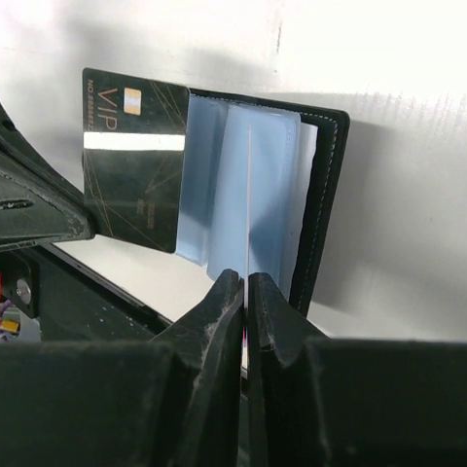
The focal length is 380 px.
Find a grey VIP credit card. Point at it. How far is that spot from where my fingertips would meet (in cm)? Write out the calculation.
Where the fingertips would meet: pixel (245, 278), depth ≈ 14.9 cm
Grey VIP credit card: pixel (134, 116), depth ≈ 18.6 cm
Forward = object depth - fingertip depth = 18.6 - 14.9 = 3.7 cm
Right of the fingertips ≈ -5.5 cm
Down from the fingertips ≈ -7.4 cm
Straight-line distance = sqrt(forward^2 + right^2 + down^2) = sqrt(3.7^2 + (-5.5)^2 + (-7.4)^2) = 9.9 cm
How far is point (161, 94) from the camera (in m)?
0.182
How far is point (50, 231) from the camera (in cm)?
20.9
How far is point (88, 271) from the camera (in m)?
0.337
